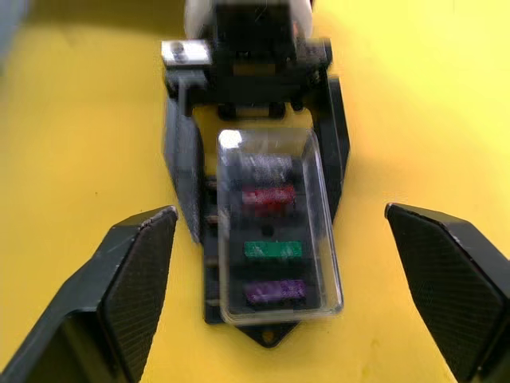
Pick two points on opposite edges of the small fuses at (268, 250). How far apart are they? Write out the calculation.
Physical size ≈ 2.2 cm
Endpoints: (244, 250), (301, 250)
Size in pixels = 301 - 244 = 57 px
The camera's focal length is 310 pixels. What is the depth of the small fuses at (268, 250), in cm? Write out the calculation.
Depth = focal length × physical size / size in pixels = 310 × 2.2 / 57 = 12.0 cm
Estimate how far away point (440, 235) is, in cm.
7.3
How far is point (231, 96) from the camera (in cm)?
15.8
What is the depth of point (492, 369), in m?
0.06
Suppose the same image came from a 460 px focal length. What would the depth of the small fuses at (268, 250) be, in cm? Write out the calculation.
Depth = focal length × physical size / size in pixels = 460 × 2.2 / 57 = 17.8 cm
